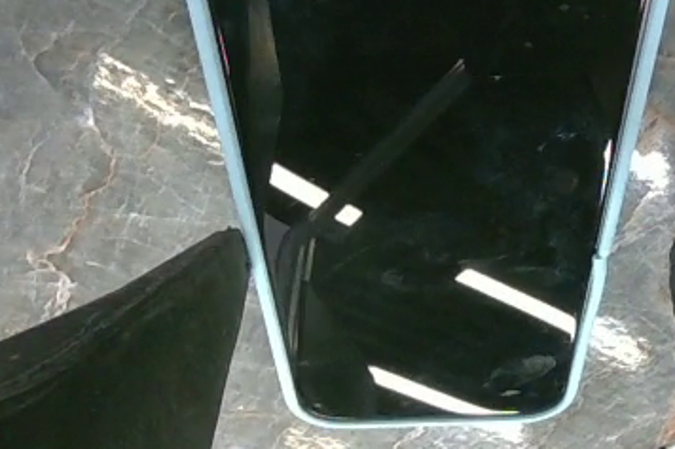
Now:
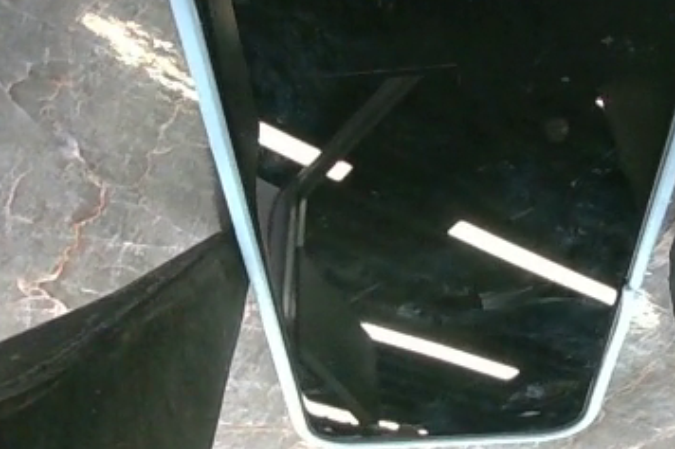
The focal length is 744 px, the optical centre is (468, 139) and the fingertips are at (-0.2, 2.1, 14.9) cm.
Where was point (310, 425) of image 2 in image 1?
[299, 400]
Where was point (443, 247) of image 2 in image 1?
[424, 212]
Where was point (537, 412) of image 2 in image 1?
[518, 390]
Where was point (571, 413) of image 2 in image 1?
[551, 394]
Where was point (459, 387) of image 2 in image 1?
[443, 362]
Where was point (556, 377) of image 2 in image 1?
[534, 354]
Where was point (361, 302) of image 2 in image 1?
[347, 268]
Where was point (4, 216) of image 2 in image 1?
[19, 186]
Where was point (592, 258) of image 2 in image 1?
[562, 225]
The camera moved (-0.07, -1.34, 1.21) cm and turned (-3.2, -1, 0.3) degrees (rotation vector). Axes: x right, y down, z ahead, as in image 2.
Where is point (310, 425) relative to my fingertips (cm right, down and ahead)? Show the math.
Match in image 1: (299, 400)
Lens distortion: small
With the camera's turn undone = (299, 400) rotated by (3.2, 1, -0.3) degrees = (317, 354)
Shift in y = 354 - 425 = -71 px
Pixels from centre = 354 - 139 = 215 px
Depth = (focal length · move down - pixels from centre · move ahead) / shift = (744 · (-1.34) - 215 · 1.21) / (-71) = (-996.96 - 260.15) / (-71) = -1257.11 / (-71) = 17.7 cm
Right of the camera = (x - centre x) · depth / focal length = (310 - 468) · 17.7 / 744 = -3.8 cm
Down from the camera = (y - centre y) · depth / focal length = (425 - 139) · 17.7 / 744 = 6.8 cm
Offset = (right, down, depth) - fingertips = (-3.8, 6.8, 17.7) - (-0.2, 2.1, 14.9) = (-3.6, 4.7, 2.8) cm
If I closed now, would that point be between the fingertips? no
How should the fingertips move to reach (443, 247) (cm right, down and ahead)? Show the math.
Match in image 1: (424, 212)
Lens distortion: small
With the camera's turn undone = (424, 212) rotated by (3.2, 1, -0.3) degrees = (437, 170)
Shift in y = 170 - 247 = -77 px
Pixels from centre = 170 - 139 = 31 px
Depth = (focal length · move down - pixels from centre · move ahead) / shift = (744 · (-1.34) - 31 · 1.21) / (-77) = (-996.96 - 37.51) / (-77) = -1034.47 / (-77) = 13.4 cm
Right of the camera = (x - centre x) · depth / focal length = (443 - 468) · 13.4 / 744 = -0.5 cm
Down from the camera = (y - centre y) · depth / focal length = (247 - 139) · 13.4 / 744 = 1.9 cm
Offset = (right, down, depth) - fingertips = (-0.5, 1.9, 13.4) - (-0.2, 2.1, 14.9) = (-0.3, -0.2, -1.5) cm
If I closed now, would that point be between the fingertips? maybe
